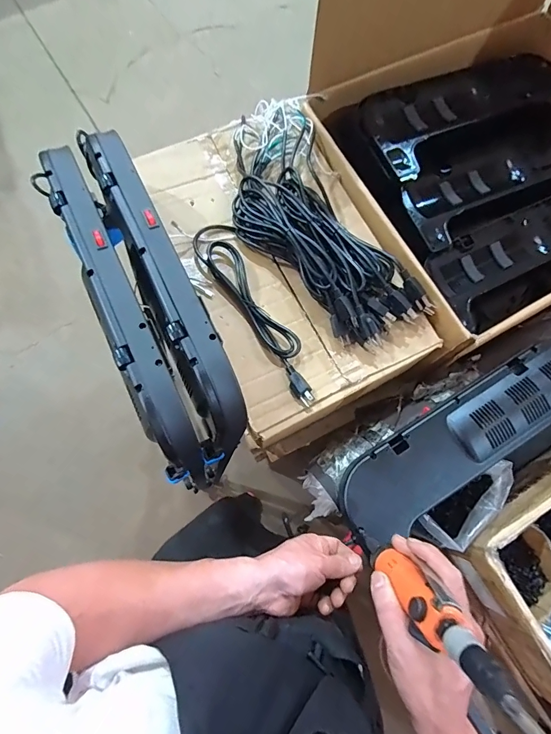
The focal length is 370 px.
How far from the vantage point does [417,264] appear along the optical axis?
0.60 meters

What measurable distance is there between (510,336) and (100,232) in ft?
2.31

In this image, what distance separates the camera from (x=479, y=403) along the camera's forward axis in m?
0.57

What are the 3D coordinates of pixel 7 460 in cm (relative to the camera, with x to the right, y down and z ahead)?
(-108.0, 37.8, 151.8)

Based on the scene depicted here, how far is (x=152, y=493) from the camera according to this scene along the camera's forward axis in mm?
1446

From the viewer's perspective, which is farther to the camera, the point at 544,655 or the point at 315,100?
the point at 315,100

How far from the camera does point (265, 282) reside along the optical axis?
63.3 cm

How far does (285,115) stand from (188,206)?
0.803 feet

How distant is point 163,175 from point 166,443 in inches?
19.30

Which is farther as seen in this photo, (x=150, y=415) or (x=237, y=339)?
(x=237, y=339)

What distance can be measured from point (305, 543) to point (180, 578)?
0.524ft

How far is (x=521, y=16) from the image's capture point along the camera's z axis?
2.545 ft

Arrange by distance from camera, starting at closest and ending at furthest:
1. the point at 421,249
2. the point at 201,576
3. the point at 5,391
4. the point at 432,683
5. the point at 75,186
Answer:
the point at 432,683 → the point at 201,576 → the point at 75,186 → the point at 421,249 → the point at 5,391

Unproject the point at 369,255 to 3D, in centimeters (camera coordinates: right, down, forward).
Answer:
(14.9, -17.7, 59.3)

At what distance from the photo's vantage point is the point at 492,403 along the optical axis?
56.8 cm

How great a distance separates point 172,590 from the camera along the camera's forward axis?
0.40 m

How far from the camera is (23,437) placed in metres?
1.55

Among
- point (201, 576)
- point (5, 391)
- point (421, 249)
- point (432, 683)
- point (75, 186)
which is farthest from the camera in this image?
point (5, 391)

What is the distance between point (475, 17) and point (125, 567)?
106.9cm

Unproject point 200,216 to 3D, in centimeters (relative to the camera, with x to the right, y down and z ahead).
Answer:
(-12.7, -25.8, 64.8)

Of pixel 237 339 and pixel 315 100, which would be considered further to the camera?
pixel 315 100

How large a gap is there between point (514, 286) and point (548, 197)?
0.588ft

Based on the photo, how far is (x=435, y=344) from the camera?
595 mm
